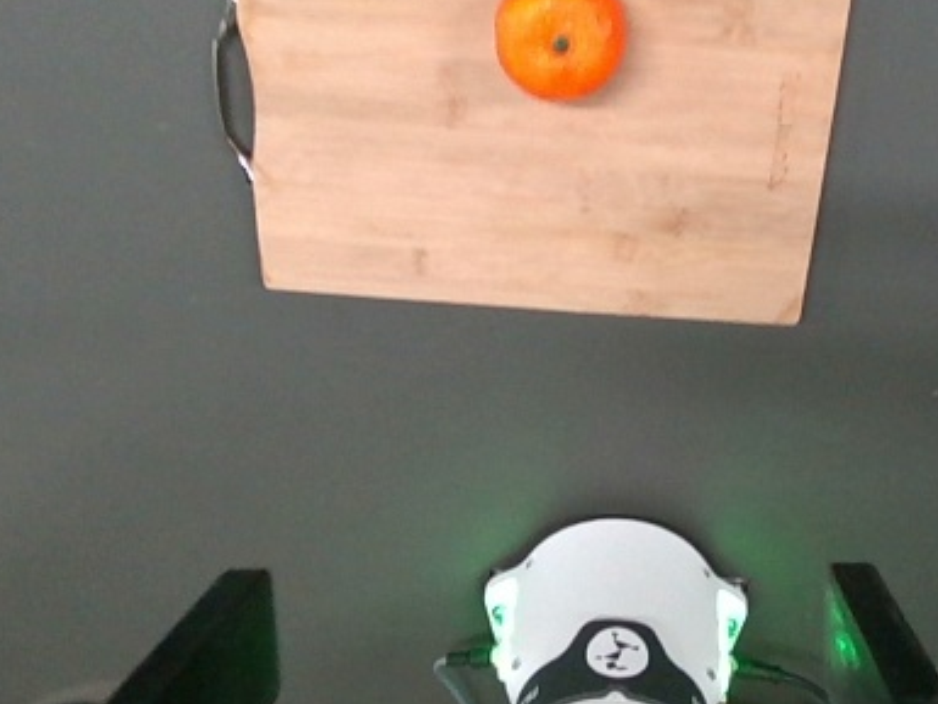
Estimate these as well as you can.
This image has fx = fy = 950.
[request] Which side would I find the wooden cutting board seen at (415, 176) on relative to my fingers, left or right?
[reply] Left.
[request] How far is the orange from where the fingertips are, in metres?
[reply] 0.342 m.
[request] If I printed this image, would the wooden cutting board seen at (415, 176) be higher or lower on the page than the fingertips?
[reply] Higher.
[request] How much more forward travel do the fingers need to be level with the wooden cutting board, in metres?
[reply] 0.389 m.
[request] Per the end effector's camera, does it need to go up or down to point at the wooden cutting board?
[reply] Up.
